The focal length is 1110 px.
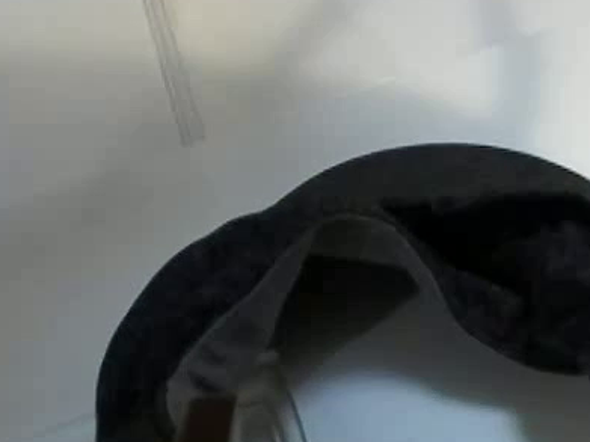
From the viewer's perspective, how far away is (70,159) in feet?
1.962

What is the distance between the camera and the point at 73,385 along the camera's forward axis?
382 millimetres

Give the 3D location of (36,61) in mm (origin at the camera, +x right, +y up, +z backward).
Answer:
(-174, 107, -767)

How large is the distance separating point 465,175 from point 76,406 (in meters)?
0.153

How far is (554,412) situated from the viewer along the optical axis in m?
0.313

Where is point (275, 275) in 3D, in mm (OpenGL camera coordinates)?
(-6, -16, -317)

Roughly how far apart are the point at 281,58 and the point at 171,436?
0.394 meters

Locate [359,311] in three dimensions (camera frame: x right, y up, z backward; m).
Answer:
(0.022, -0.031, -0.372)

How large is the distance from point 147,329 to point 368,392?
7.4cm

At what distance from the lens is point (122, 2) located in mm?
833

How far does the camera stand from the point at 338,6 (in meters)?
0.701

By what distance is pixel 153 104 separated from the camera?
2.090 ft

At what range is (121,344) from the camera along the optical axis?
0.312 meters

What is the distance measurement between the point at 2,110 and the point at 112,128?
11.4cm

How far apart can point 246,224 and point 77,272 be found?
0.470ft

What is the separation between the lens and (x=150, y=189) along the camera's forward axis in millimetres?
496

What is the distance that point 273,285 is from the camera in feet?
1.045
